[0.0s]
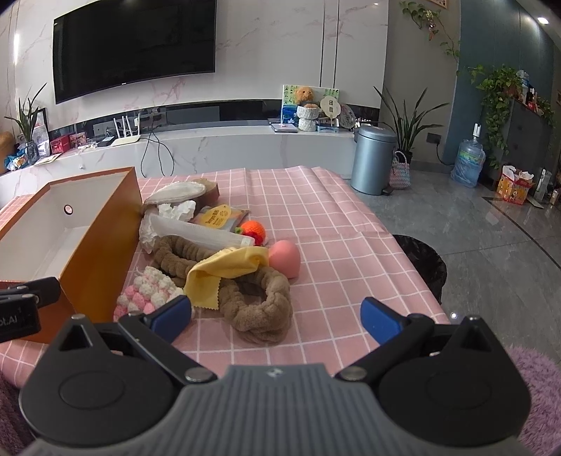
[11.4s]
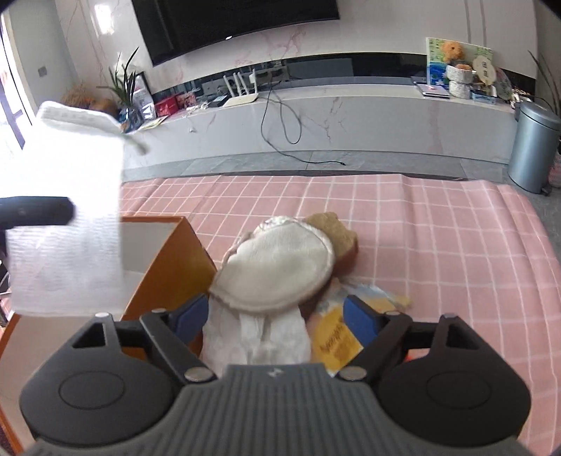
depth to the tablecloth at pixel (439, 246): 29 centimeters
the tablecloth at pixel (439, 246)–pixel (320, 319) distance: 18 centimeters
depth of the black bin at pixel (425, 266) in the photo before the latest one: 72 centimeters
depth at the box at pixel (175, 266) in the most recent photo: 23 centimeters
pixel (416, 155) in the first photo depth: 203 centimeters
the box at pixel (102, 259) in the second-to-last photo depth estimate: 28 centimeters
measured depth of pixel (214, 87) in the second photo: 149 centimeters
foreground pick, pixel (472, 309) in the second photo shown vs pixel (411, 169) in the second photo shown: Pixel (472, 309) in the second photo shown
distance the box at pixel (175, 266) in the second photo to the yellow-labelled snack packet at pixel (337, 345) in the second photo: 16 centimeters
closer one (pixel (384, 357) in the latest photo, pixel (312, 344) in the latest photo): Pixel (384, 357) in the latest photo
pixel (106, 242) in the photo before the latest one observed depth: 30 centimeters
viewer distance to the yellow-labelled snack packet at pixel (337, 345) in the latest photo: 21 centimeters
